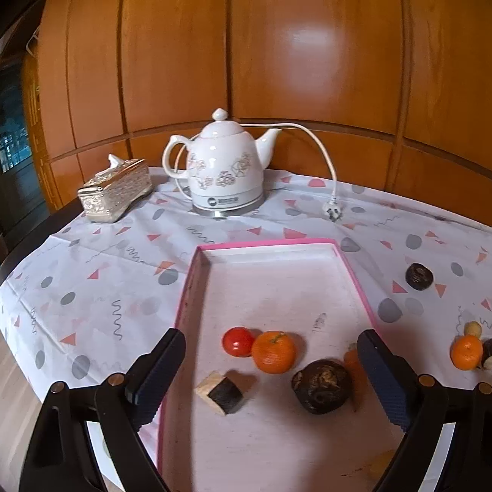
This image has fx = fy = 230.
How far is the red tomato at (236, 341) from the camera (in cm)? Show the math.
Physical span ~ 2.8 cm
Edge pixels: (233, 356), (241, 326)
Apparent span = sqrt((241 - 233)**2 + (356 - 326)**2) = 31 px
Depth = focal length * physical span / apparent span = 230 * 2.8 / 31 = 20.8 cm
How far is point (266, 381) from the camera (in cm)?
18.8
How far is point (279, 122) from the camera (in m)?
0.450
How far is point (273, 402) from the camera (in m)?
0.172
